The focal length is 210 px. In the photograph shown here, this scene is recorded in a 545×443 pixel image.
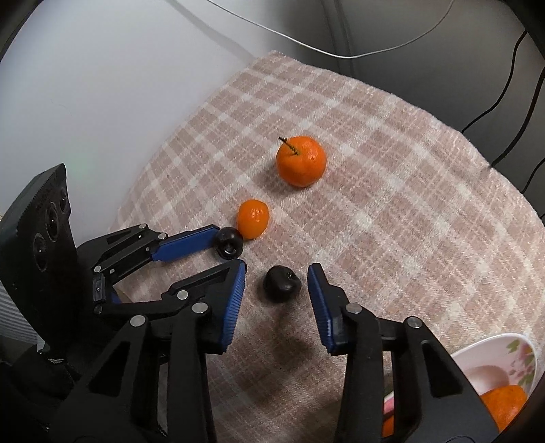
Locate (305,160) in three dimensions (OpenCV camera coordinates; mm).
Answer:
(21, -37, 136)

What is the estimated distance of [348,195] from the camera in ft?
0.468

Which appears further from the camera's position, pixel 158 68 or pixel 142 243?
pixel 158 68

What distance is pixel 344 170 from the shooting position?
0.493 ft

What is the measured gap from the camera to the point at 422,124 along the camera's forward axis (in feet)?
0.442

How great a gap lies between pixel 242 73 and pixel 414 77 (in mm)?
265

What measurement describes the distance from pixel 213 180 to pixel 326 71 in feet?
0.593

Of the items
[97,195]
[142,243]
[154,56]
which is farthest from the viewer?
[97,195]

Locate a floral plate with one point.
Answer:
[491, 348]

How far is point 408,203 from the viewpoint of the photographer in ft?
0.409

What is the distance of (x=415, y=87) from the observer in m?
0.233

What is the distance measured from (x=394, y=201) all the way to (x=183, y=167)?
212mm

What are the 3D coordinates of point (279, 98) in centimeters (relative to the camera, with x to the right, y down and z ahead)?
(0.7, -12.6, 20.3)

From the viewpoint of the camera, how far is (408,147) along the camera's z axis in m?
0.135

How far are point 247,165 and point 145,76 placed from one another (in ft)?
0.595

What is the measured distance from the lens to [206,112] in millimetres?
238

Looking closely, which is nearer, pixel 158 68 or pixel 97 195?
pixel 158 68

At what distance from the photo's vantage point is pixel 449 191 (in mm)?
114
